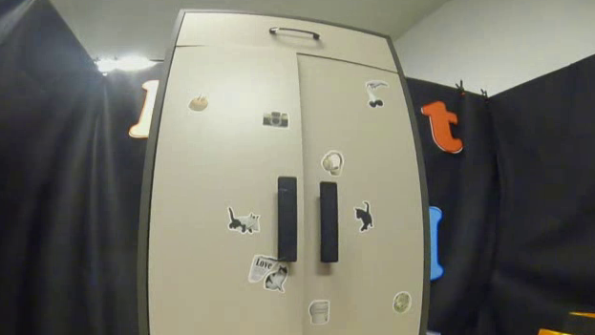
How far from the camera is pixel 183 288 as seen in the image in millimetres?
409

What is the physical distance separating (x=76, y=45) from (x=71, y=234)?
0.78 metres

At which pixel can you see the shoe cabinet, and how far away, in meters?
(286,36), 0.653 meters

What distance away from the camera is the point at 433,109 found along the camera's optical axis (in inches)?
48.93

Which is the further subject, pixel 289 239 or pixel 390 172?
pixel 390 172

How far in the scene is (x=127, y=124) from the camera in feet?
3.45

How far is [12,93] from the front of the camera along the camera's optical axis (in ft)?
1.64

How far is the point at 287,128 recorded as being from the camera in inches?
21.60

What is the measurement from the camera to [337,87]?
0.62m

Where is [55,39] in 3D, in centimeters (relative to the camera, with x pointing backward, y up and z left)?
(-67.8, 53.7, 73.1)

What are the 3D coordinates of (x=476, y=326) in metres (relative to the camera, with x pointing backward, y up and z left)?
(-1.014, -0.729, -0.838)

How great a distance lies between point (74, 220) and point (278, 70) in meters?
0.82

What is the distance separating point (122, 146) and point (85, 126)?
0.18m

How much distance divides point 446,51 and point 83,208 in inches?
86.93

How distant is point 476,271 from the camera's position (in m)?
1.06

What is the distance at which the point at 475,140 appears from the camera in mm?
1224

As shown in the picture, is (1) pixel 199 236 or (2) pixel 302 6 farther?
(2) pixel 302 6
